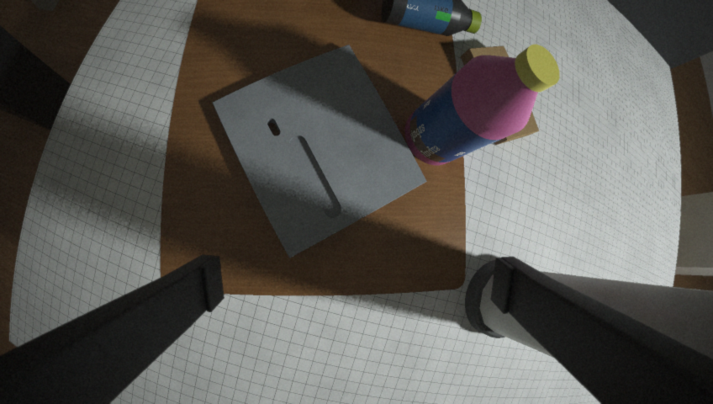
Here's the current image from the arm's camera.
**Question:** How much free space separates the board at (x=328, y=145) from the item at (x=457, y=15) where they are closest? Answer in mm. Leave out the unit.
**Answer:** 53

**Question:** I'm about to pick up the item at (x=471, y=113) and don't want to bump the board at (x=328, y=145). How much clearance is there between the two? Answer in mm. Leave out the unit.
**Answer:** 6

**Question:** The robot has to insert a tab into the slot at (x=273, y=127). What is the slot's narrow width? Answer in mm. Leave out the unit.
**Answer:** 8

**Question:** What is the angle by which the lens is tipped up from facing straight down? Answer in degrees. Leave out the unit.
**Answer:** 14

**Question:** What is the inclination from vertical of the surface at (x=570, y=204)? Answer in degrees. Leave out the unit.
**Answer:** 90

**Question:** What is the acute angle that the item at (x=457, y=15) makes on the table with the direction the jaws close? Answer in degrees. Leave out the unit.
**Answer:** 1

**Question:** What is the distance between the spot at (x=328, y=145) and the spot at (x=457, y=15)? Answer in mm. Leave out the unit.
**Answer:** 210

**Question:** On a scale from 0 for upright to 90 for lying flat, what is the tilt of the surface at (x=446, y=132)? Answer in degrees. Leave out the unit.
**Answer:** 0

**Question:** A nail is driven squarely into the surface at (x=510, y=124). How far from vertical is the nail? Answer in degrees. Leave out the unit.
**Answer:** 60

